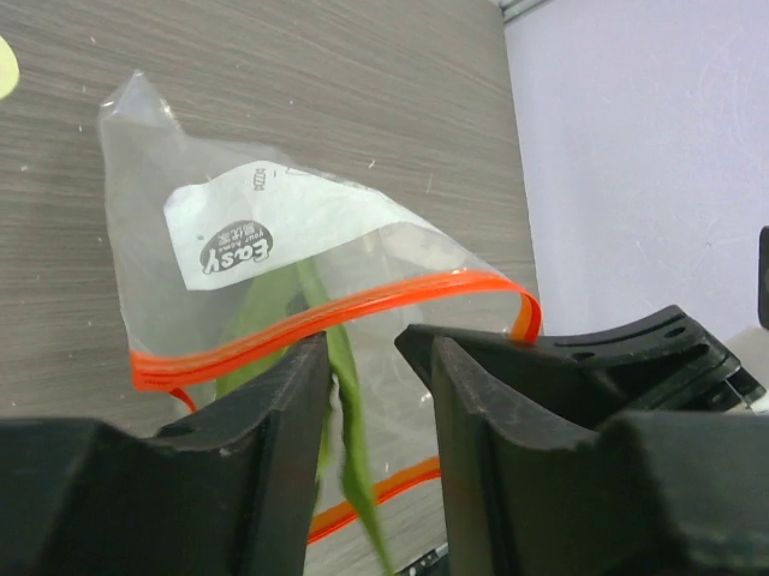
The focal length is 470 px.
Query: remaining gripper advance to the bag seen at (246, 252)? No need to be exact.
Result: 4 centimetres along the approach axis.
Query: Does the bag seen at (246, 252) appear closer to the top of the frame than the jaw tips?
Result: Yes.
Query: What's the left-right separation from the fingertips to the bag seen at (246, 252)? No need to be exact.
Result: About 5 centimetres left, I think.
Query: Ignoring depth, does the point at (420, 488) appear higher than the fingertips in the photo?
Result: No.
